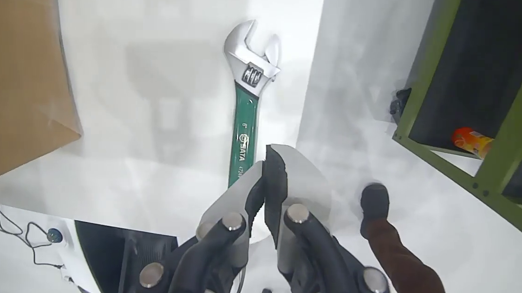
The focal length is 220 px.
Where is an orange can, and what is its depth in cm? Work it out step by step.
Location: (471, 141)
Edges: (465, 151), (475, 131)
Size in the image = sqrt((475 - 465)^2 + (151 - 131)^2) = 22 px
Actual size ≈ 6.4 cm
Depth = focal length * actual size / size in the image = 220 * 6.4 / 22 = 64.0 cm
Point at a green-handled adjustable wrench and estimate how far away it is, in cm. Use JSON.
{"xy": [249, 111], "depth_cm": 17.2}
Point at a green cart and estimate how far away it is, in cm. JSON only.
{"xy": [490, 41], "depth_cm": 54.5}
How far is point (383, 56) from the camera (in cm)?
68.4
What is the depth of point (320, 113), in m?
0.771
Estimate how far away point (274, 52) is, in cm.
15.3
